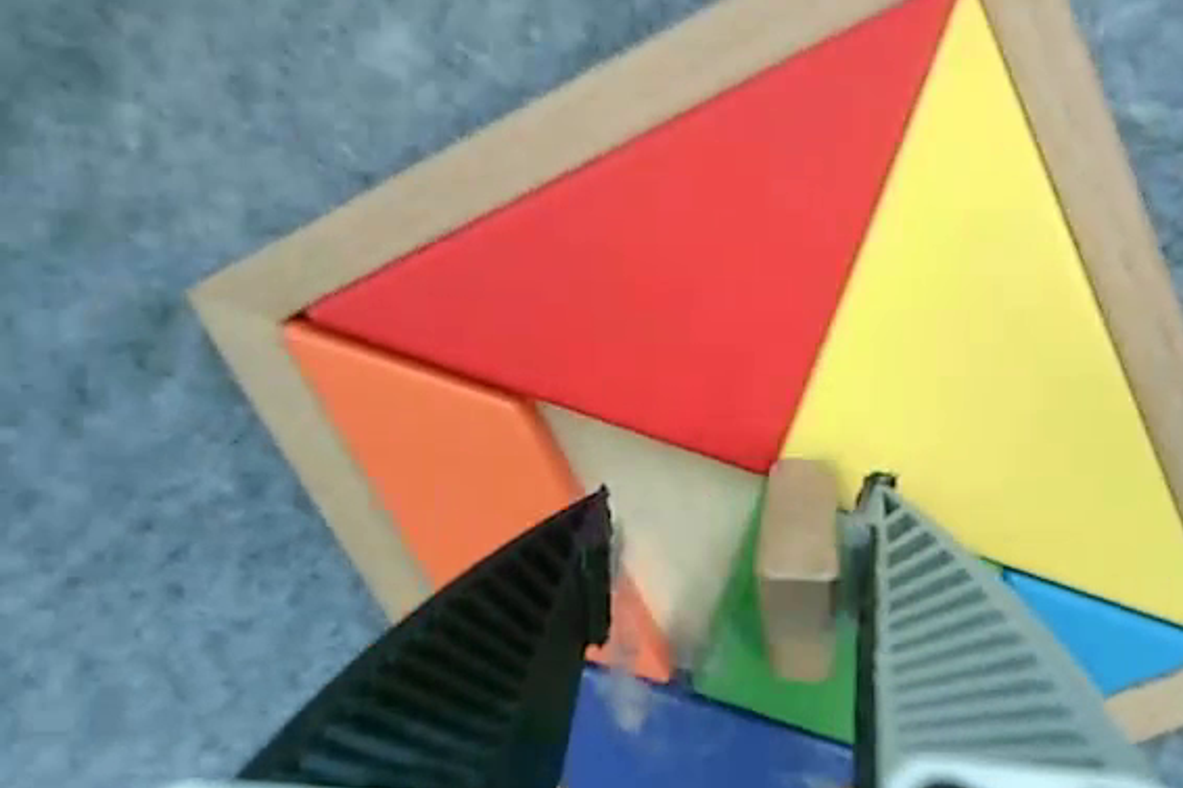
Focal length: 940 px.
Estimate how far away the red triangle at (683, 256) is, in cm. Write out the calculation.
True size ≈ 4.6 cm
Opposite edges: (625, 144), (779, 441)
Size in the image = √((779 − 625)² + (441 − 144)²) = 335 px
Depth = focal length × true size ÷ size in the image = 940 × 4.6 ÷ 335 = 12.9 cm
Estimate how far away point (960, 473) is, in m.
0.131
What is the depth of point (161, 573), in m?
0.154
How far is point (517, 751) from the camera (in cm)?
8.9
